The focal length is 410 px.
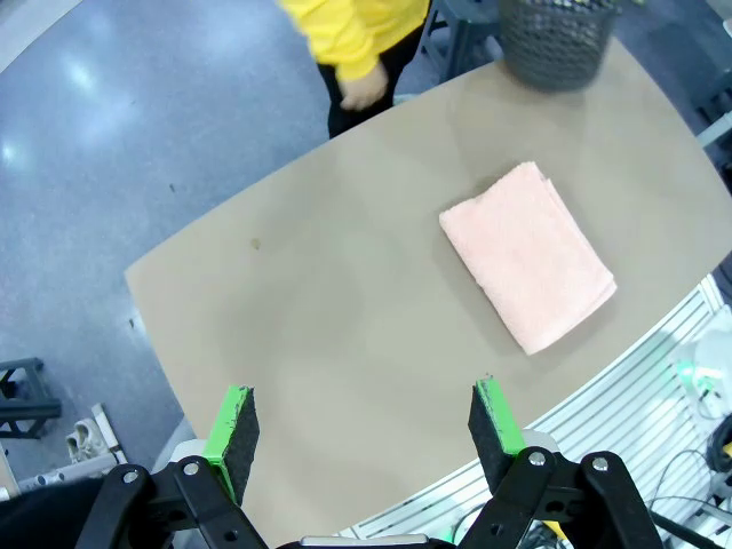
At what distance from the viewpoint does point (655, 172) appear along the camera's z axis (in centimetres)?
68.2

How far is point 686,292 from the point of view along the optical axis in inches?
25.16

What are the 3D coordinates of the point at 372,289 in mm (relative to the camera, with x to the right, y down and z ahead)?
(11, 15, 673)

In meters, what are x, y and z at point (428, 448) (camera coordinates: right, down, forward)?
(0.101, 0.269, 0.626)

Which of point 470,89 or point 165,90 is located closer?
point 470,89

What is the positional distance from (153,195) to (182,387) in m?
1.33

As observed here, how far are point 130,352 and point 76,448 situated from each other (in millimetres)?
541

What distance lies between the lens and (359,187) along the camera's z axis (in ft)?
2.31

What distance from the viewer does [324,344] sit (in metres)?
0.66

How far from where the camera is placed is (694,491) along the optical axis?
68.7 cm

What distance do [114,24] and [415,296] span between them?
2.65 meters

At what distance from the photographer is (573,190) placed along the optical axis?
683 mm

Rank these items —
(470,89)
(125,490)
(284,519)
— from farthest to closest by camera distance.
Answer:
(470,89)
(284,519)
(125,490)

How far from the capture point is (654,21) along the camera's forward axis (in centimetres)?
172.3

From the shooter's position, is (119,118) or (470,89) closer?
(470,89)

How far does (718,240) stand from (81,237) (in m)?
2.36

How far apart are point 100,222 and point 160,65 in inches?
35.29

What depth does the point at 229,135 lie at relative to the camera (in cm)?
170.9

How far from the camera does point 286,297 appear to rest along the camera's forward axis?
2.226 feet

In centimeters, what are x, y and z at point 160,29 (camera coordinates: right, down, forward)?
(-117.9, -144.9, 187.6)

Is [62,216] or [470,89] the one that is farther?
[62,216]

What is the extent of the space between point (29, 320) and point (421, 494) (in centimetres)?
204.4

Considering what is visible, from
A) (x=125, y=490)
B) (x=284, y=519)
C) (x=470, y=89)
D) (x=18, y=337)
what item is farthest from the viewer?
(x=18, y=337)
